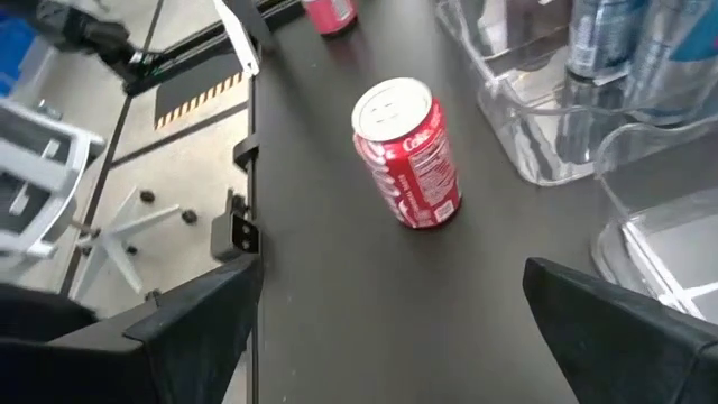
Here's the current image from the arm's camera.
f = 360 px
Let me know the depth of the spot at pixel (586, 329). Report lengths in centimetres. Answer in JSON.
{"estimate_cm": 8.1}
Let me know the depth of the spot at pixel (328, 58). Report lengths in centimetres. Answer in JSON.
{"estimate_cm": 52.0}
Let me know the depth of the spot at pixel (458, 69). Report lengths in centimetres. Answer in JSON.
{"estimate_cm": 41.8}
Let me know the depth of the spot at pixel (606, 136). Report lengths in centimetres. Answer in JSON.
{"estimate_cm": 31.3}
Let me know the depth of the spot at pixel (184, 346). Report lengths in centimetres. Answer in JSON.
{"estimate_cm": 6.8}
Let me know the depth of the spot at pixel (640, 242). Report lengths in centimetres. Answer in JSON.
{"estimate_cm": 26.3}
